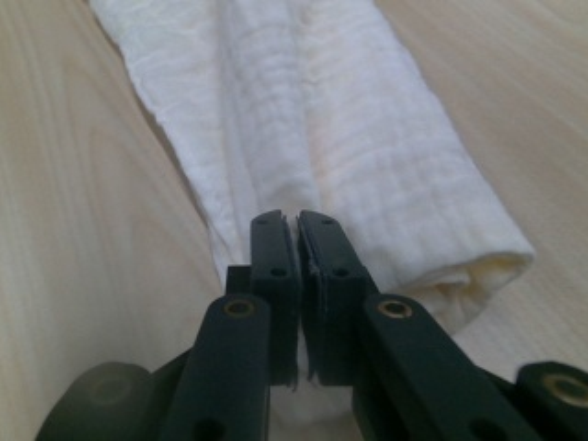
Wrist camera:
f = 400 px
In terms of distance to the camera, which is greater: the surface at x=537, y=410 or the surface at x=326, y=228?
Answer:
The surface at x=326, y=228.
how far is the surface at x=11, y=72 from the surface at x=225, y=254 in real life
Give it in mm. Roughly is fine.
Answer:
134 mm.
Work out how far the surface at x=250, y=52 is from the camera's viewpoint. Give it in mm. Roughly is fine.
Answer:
125 mm.
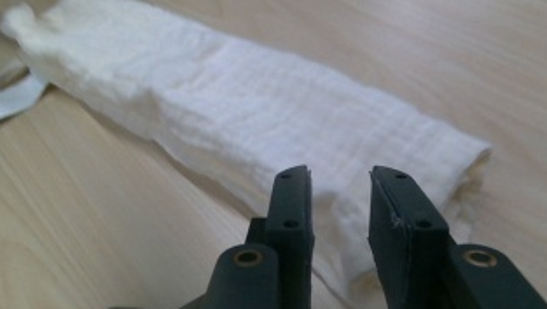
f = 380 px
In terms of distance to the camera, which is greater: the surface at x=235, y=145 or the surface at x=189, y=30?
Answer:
The surface at x=189, y=30.
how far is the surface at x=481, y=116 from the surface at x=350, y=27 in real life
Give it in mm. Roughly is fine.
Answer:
94 mm.
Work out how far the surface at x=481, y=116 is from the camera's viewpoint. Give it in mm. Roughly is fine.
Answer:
165 mm.
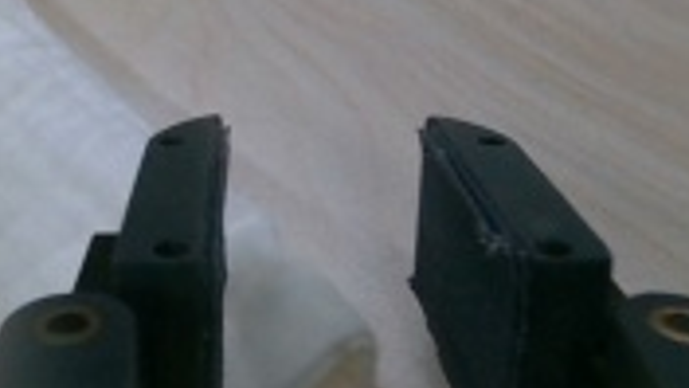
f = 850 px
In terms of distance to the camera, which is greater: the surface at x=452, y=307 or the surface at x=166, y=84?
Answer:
The surface at x=166, y=84.
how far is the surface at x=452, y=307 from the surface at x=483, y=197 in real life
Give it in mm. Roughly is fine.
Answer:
13 mm.
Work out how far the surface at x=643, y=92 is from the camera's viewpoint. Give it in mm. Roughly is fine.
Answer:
140 mm.
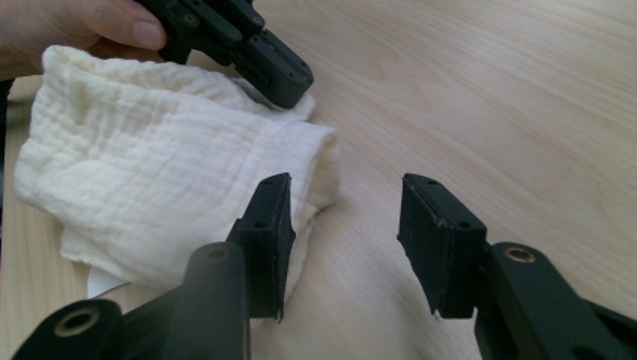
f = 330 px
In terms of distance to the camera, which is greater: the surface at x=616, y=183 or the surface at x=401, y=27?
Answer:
The surface at x=401, y=27.
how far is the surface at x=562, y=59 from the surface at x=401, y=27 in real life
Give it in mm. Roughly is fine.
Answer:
103 mm.
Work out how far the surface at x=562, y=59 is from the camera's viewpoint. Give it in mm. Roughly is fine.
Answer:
187 mm.
